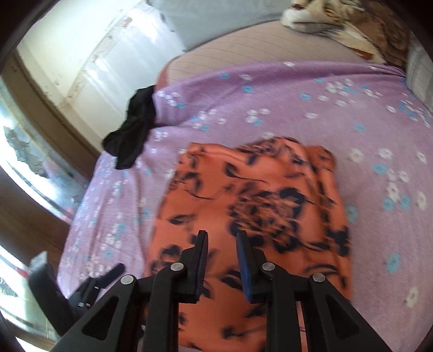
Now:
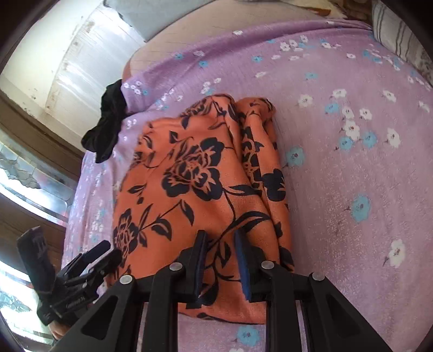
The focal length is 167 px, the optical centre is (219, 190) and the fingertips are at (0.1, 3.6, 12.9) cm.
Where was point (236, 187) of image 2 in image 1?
[314, 243]
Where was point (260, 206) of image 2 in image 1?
[331, 261]
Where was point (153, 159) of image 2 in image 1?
[202, 188]
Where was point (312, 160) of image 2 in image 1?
[363, 218]
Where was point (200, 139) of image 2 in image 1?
[276, 186]
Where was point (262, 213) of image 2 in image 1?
[333, 268]
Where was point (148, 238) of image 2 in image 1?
[215, 289]
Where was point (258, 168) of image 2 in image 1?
[328, 224]
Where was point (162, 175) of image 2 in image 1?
[225, 215]
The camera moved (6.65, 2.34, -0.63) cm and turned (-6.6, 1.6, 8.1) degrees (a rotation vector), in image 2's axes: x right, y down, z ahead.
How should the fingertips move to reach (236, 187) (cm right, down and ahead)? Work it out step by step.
Match in image 1: (314, 243)
Lens distortion: too large to triangulate
Depth by eye ~ 12.3 cm
Right of the camera = (x - centre x) * depth / focal length = (236 - 219) * 12.3 / 167 = 1.3 cm
Down from the camera = (y - centre y) * depth / focal length = (187 - 190) * 12.3 / 167 = -0.2 cm
Offset = (right, down, depth) - fingertips = (1.3, -0.2, 12.3) - (0.1, 3.6, 12.9) = (1.2, -3.8, -0.6) cm
Between the fingers? no
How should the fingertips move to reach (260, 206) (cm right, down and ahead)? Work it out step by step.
Match in image 1: (331, 261)
Lens distortion: too large to triangulate
Depth by eye ~ 11.5 cm
Right of the camera = (x - centre x) * depth / focal length = (260 - 219) * 11.5 / 167 = 2.8 cm
Down from the camera = (y - centre y) * depth / focal length = (206 - 190) * 11.5 / 167 = 1.1 cm
Offset = (right, down, depth) - fingertips = (2.8, 1.1, 11.5) - (0.1, 3.6, 12.9) = (2.7, -2.5, -1.4) cm
Between the fingers? no
